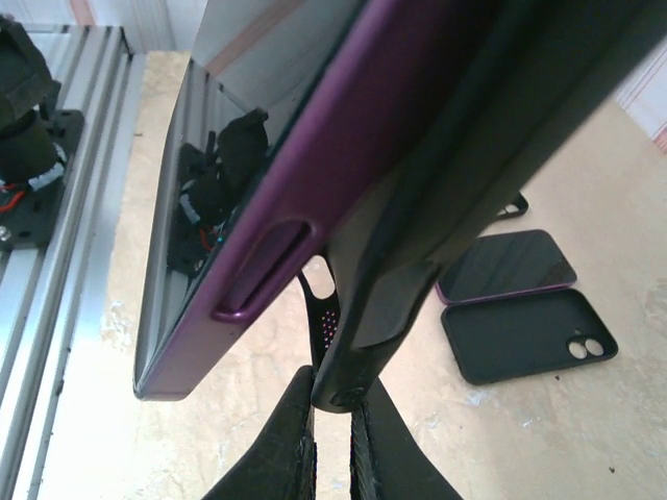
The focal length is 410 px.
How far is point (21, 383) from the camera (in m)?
0.31
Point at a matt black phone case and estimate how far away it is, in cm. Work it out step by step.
Position in the image: (513, 338)
Opposite edges: (522, 296), (537, 373)
Apparent span = sqrt((537 - 522)^2 + (373 - 296)^2) = 78 px
Real span: about 7.4 cm
Depth = focal length * real span / apparent span = 410 * 7.4 / 78 = 38.9 cm
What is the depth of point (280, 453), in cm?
6.3
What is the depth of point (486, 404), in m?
0.33
